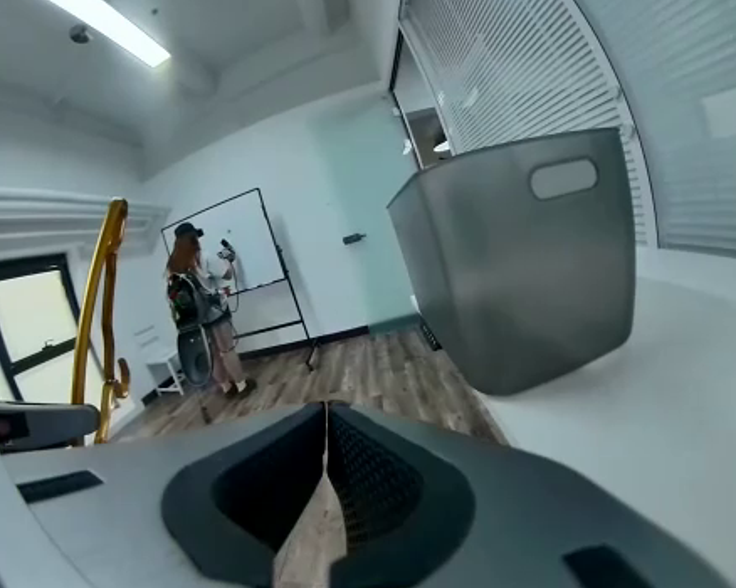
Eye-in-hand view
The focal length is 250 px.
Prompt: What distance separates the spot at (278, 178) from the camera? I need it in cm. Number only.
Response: 233.5

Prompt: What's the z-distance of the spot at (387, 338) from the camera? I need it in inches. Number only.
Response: 94.3

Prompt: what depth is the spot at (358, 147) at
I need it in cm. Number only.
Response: 228.9

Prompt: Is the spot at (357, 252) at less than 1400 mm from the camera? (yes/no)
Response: No.

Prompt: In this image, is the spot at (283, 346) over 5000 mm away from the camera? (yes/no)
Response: No.

